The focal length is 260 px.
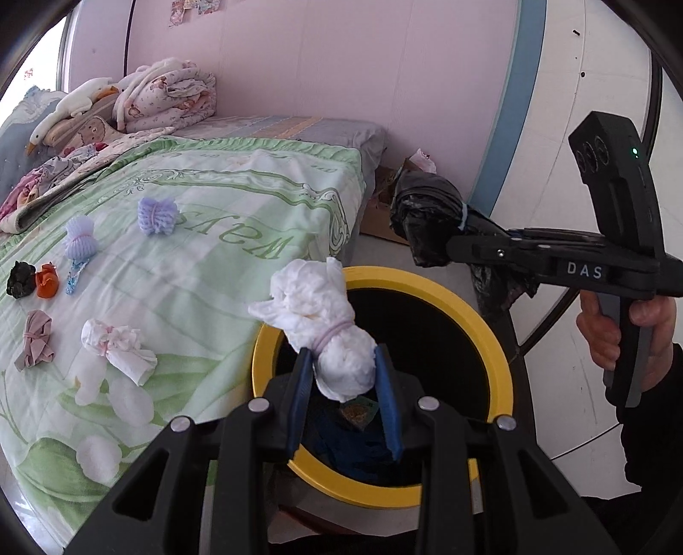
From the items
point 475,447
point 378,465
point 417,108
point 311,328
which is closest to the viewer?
point 475,447

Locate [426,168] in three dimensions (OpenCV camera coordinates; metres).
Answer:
(0.429, -0.623, 1.188)

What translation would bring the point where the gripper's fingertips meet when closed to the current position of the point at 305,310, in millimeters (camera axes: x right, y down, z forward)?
(-18, -25, -2)

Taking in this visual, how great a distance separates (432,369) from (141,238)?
0.485m

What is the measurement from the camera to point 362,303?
0.337 m

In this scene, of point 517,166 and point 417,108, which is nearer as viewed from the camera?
point 517,166

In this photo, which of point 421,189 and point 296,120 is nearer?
point 421,189

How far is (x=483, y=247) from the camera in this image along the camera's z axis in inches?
5.79

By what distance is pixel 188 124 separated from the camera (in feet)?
3.742

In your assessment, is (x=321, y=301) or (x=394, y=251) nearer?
(x=321, y=301)

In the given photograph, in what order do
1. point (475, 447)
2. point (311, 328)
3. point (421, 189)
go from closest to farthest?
point (475, 447) → point (311, 328) → point (421, 189)

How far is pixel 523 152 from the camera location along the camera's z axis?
0.821m

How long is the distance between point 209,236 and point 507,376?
0.420m

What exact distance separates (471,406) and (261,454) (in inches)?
11.52

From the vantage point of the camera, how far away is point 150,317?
0.718 feet

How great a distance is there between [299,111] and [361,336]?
1711mm

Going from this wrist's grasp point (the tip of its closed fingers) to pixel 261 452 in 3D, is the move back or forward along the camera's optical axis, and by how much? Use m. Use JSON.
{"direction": "back", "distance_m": 0.067}

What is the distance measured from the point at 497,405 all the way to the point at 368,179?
868mm

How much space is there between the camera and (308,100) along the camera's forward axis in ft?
4.268

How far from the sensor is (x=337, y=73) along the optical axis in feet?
3.767

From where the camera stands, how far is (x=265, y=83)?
1.241m

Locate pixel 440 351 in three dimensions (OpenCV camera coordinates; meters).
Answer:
(0.137, 0.084, 0.342)

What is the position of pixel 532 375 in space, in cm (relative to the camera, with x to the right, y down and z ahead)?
(58.2, 25.8, 61.9)

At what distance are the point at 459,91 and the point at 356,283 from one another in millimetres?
1506

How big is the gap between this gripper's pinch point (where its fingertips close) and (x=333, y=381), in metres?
0.020

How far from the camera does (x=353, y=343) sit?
11.8 cm

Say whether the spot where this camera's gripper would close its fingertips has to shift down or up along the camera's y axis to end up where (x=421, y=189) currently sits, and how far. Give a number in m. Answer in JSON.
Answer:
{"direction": "up", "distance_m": 0.101}
